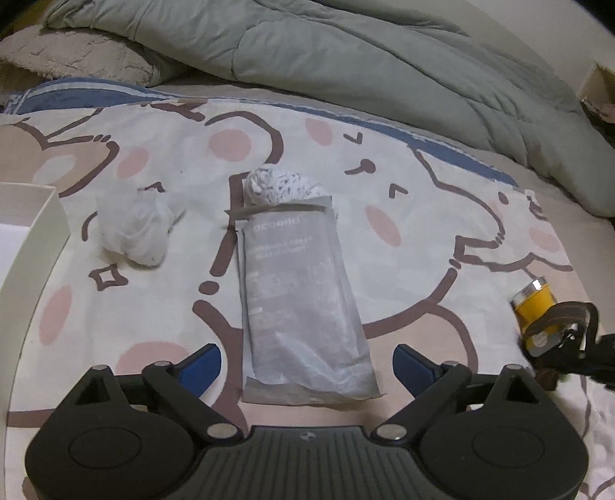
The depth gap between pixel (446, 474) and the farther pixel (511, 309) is 20.5 cm.
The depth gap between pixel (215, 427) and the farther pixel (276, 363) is 9.8 cm.
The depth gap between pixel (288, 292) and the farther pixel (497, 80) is 26.6 cm.
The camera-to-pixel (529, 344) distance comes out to 21.0 cm.
